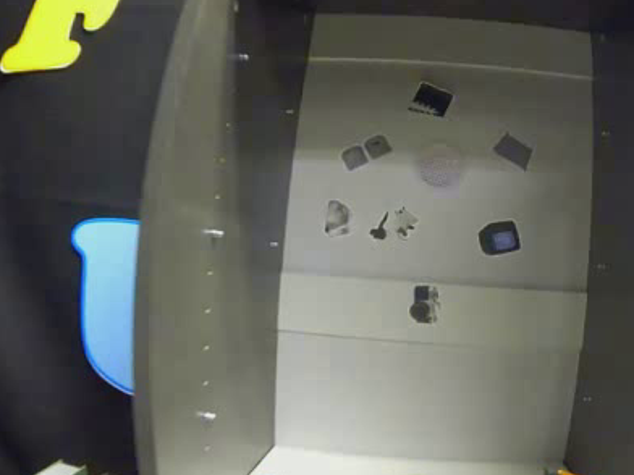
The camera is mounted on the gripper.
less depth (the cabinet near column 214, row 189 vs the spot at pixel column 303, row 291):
cabinet near column 214, row 189
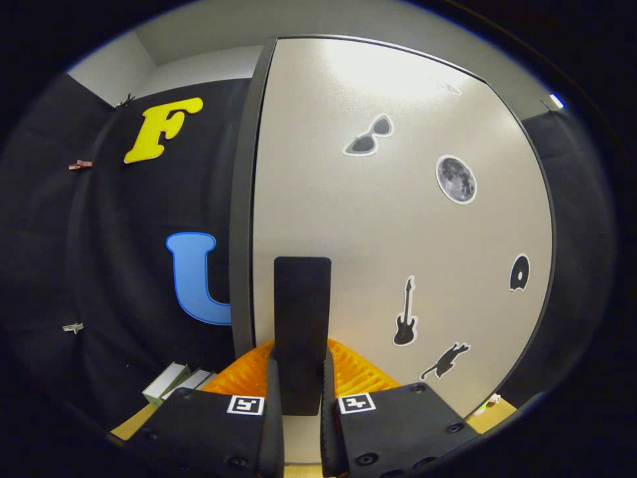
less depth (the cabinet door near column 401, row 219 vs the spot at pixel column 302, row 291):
spot at pixel column 302, row 291
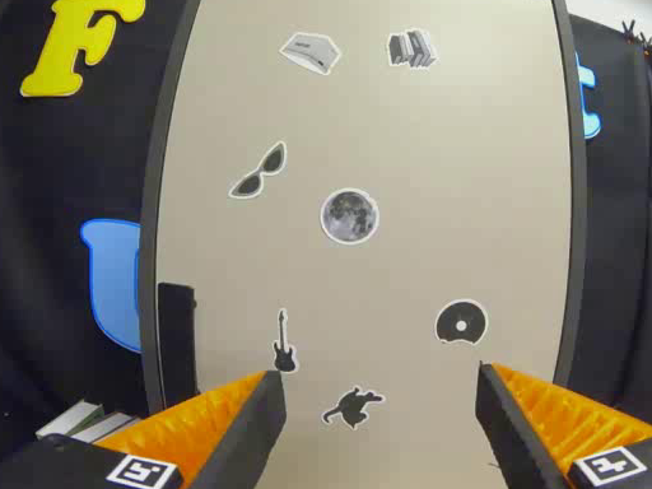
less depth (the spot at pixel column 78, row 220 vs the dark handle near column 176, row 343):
dark handle near column 176, row 343
